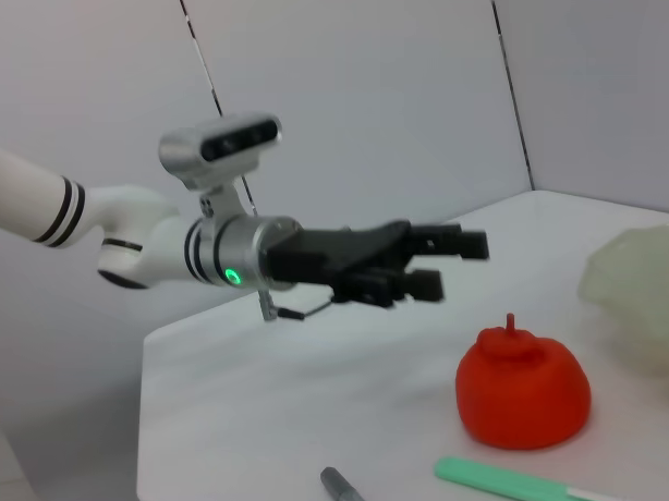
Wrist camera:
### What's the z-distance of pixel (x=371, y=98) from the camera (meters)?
0.920 m

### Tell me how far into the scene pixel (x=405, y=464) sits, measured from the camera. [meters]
0.438 m

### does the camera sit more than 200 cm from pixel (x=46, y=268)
No

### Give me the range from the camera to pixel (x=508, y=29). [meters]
0.922 m

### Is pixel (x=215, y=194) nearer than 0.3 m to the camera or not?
No

